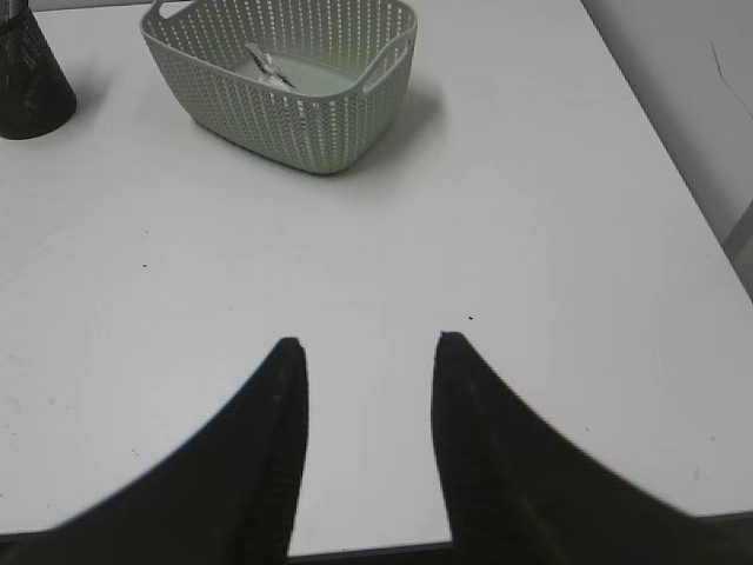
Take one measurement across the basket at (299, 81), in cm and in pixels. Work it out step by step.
True size: about 19.2 cm
Edge pixels: (171, 87), (406, 87)
Apparent size = 406 - 171 = 235 px
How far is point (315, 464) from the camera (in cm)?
33.7
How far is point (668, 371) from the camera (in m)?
0.364
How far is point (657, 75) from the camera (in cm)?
53.2
